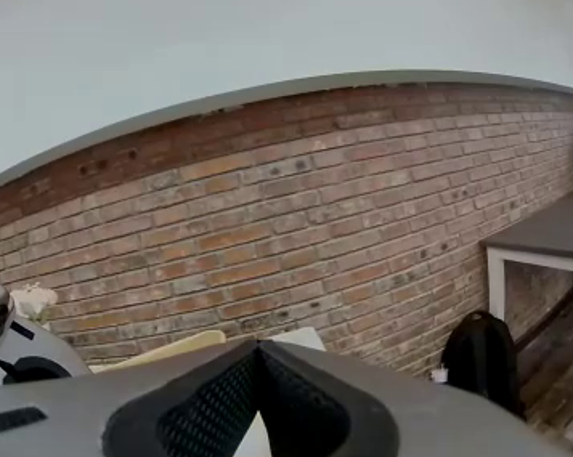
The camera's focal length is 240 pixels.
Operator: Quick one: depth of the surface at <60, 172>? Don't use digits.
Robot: sixty-four centimetres
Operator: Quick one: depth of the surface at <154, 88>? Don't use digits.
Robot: fifty-seven centimetres
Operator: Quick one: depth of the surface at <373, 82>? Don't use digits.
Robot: seventy-five centimetres
